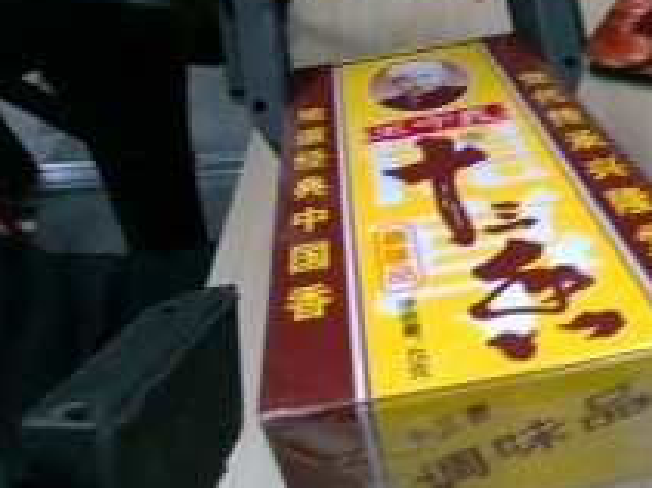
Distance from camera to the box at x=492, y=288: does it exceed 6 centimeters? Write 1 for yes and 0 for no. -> 1
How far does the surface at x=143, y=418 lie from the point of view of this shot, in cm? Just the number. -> 7.2
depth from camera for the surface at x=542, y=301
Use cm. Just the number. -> 8.3
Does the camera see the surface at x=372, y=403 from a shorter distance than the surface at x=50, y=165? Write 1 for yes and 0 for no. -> 1
